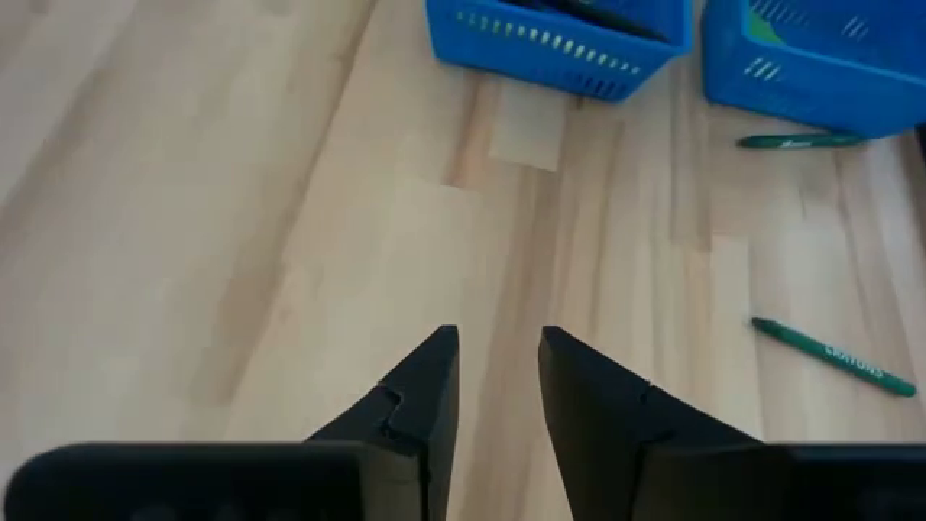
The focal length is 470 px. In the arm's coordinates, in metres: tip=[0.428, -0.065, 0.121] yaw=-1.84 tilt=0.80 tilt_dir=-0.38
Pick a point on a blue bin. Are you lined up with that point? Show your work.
Blue bin: pixel (538, 45)
Spot straight below the gripper: (449, 413)
Offset right in the picture ≈ 0.043 m
Offset up in the picture ≈ 0.197 m
Picture right, in the arm's axes = (cos(yaw), sin(yaw)) = (cos(-1.84), sin(-1.84)) = (-0.266, -0.964)
Picture up, in the arm's axes = (-sin(yaw), cos(yaw)) = (0.964, -0.266)
Move = offset right × picture right + offset up × picture up = 0.043 × (-0.266, -0.964) + 0.197 × (0.964, -0.266) = (0.178, -0.094) m
Goal = tip + move = (0.428, -0.065) + (0.178, -0.094) = (0.606, -0.159) m
Distance to move = √(0.178² + (-0.094)²) = 0.201 m
Lined up (within 0.02 m)? 0.201 ≥ 0.02, so no
